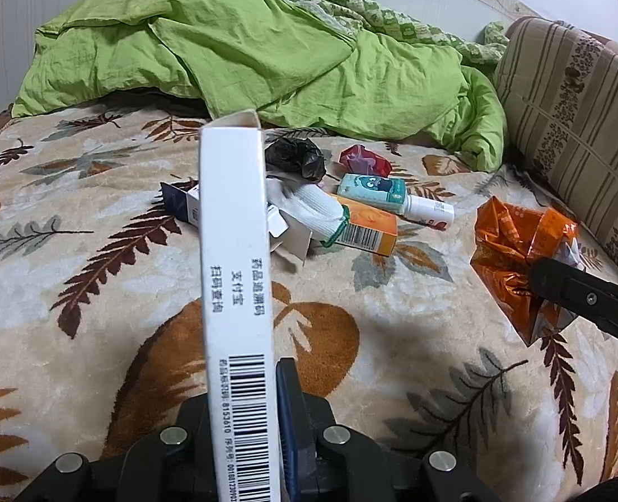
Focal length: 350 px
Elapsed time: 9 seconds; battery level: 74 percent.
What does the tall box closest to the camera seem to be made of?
Thin cardboard
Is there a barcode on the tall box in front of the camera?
Yes, near its bottom.
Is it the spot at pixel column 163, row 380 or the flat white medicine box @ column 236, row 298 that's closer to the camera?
the flat white medicine box @ column 236, row 298
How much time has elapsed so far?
So far, 9 seconds have elapsed.
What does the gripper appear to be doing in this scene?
It seems to be picking up or moving a tall, narrow box from among some small items.
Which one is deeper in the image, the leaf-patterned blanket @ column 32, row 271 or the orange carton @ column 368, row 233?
the orange carton
